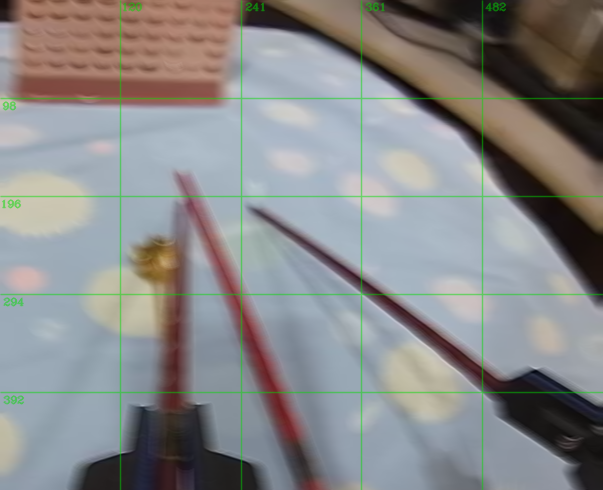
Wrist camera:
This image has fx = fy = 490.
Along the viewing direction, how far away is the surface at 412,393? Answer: roughly 0.259 m
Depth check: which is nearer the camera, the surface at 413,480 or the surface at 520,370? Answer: the surface at 413,480
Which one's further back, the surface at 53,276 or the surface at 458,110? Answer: the surface at 458,110
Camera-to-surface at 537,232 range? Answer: roughly 0.468 m
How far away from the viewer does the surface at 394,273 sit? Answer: roughly 0.332 m
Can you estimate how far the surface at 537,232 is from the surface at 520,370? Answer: roughly 0.209 m
